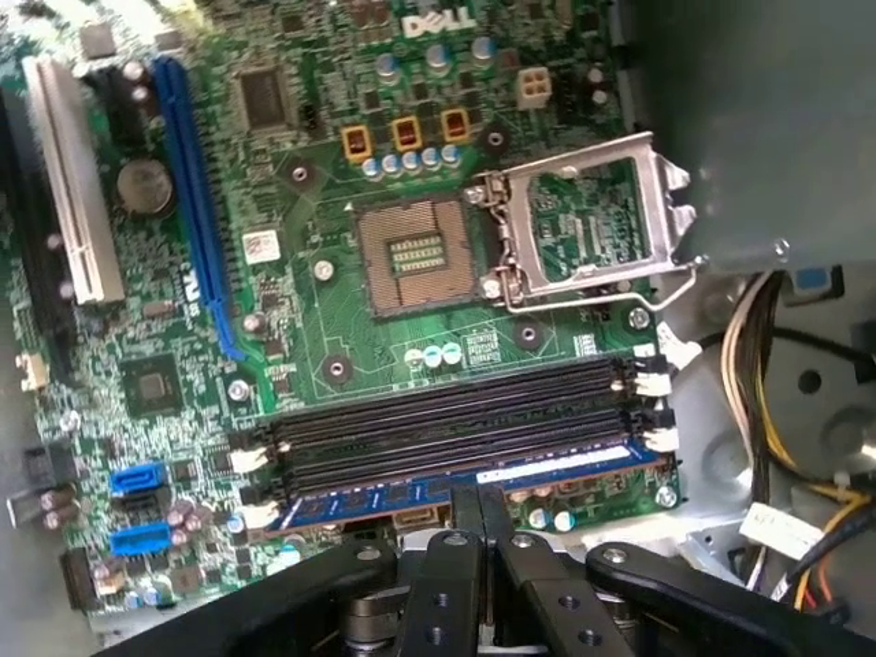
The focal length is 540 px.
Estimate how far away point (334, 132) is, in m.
0.204
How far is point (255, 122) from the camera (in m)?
0.201
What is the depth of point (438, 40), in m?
0.202
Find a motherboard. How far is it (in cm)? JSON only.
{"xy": [284, 334], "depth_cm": 20.9}
